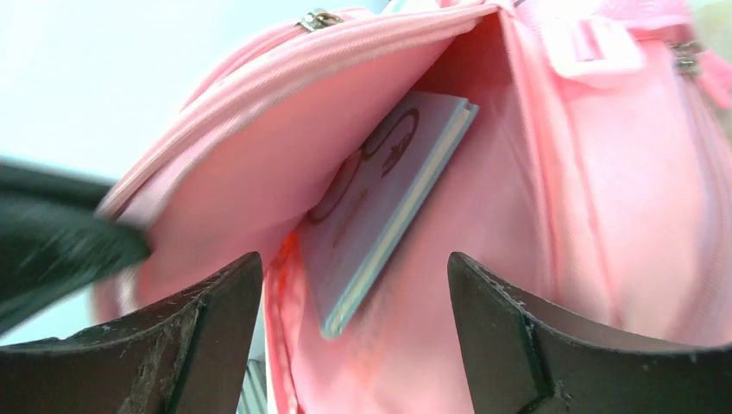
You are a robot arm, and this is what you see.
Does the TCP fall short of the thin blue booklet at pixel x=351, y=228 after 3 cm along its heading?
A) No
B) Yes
B
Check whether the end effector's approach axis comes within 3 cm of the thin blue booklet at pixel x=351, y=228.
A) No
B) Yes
A
